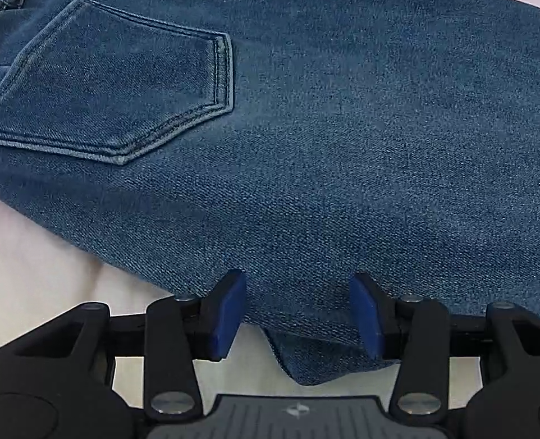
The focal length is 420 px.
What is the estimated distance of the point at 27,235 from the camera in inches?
8.08

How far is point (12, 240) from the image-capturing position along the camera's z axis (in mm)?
204

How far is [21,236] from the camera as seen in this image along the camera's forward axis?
20.5 centimetres

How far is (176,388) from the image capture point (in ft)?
0.222

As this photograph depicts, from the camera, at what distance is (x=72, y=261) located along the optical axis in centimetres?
19.8
